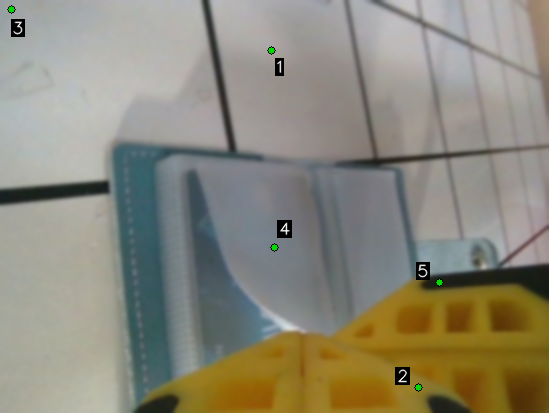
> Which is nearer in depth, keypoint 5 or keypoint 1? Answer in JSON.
{"value": "keypoint 5"}
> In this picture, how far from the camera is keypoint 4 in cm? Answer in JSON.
{"value_cm": 14.2}
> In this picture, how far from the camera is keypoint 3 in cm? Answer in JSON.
{"value_cm": 10.6}
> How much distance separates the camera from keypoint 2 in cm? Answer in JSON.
{"value_cm": 6.6}
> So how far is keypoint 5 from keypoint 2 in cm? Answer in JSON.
{"value_cm": 5.6}
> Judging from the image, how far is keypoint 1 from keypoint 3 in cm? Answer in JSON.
{"value_cm": 9.6}
